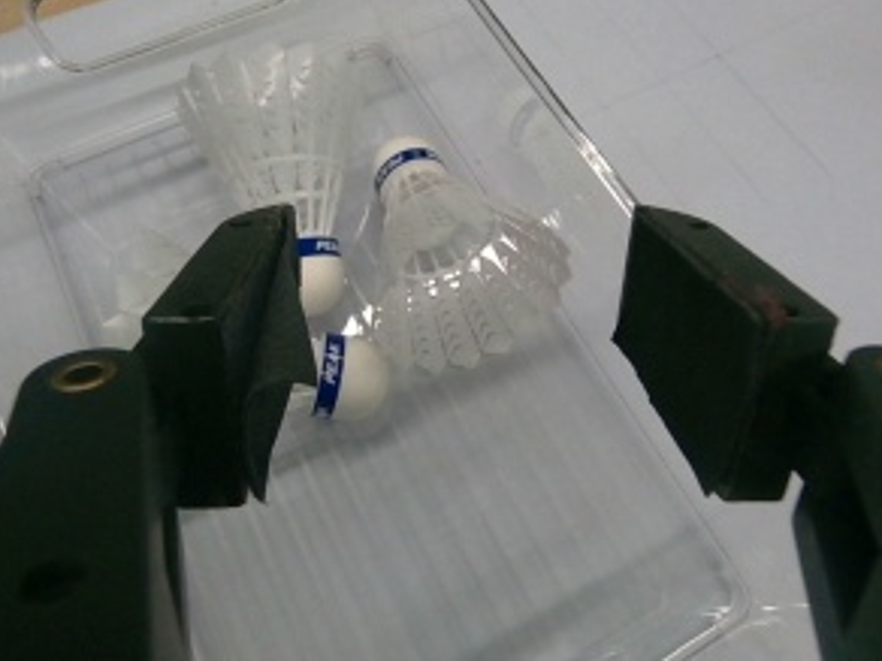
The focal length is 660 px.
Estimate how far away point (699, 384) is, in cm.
9.2
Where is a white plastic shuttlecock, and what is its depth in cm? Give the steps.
Pixel: (475, 258)
Edge pixels: (382, 256), (566, 256)
Apparent size = 566 - 382 = 184 px
Real size: about 6.1 cm
Depth = focal length * real size / apparent size = 660 * 6.1 / 184 = 21.9 cm
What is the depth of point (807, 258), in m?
0.244
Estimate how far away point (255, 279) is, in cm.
9.1
